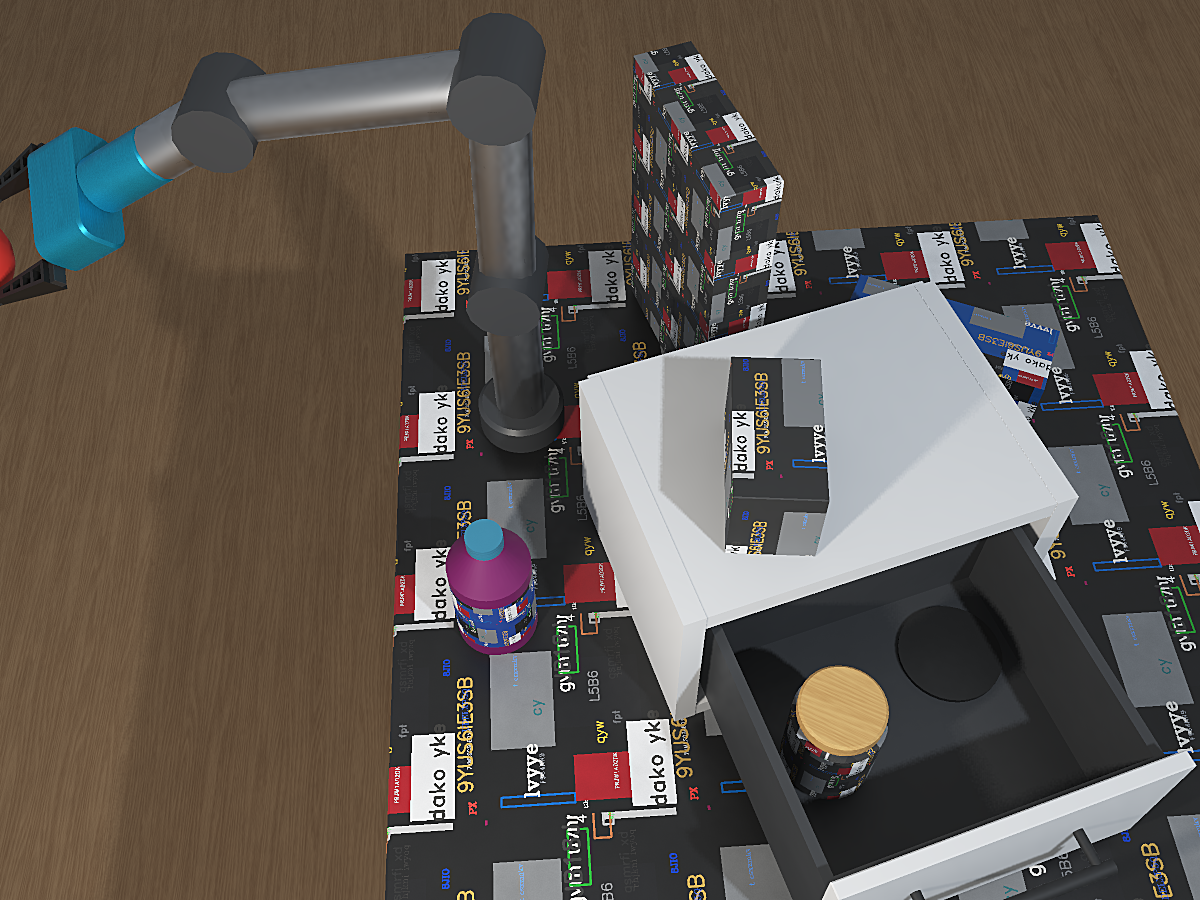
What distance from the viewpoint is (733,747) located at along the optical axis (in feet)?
3.218

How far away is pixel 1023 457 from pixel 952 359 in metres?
0.104

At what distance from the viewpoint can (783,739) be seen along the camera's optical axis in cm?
96.9

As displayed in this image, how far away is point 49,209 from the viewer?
3.282 ft

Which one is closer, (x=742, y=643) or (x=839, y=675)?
(x=839, y=675)

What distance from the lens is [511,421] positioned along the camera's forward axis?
3.821 feet

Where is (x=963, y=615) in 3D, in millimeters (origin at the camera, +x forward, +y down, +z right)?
(1057, 139, 306)

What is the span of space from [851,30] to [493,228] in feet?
7.059

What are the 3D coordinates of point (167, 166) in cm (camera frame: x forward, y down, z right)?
(97.0, -21.9, -33.4)

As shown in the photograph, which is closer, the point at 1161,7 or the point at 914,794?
the point at 914,794

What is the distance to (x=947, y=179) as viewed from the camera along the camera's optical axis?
258.0 centimetres

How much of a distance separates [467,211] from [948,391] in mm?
1693

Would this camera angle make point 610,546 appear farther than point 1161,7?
No

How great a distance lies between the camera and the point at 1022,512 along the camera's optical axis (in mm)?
939

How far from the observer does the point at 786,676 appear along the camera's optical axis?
40.64 inches

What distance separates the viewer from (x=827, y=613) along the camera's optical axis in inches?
40.96

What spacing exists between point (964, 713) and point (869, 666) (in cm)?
8.3

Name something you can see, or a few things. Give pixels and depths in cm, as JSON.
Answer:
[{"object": "jar", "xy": [834, 732], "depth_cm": 89.6}, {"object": "coaster", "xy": [949, 654], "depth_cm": 103.7}]
